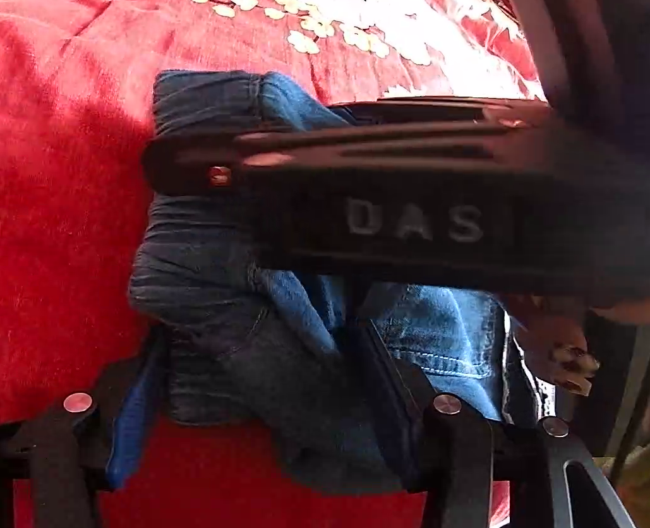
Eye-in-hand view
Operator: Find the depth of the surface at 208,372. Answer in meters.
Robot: Roughly 0.102 m.
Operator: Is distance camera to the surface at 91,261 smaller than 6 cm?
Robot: no
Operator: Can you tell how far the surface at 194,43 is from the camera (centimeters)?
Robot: Roughly 17.7 cm from the viewpoint.
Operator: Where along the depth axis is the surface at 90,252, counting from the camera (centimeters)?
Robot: The depth is 10.9 cm.
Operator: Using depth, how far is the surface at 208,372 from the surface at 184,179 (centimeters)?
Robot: Somewhere around 5.3 cm.
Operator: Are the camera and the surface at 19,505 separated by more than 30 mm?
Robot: yes
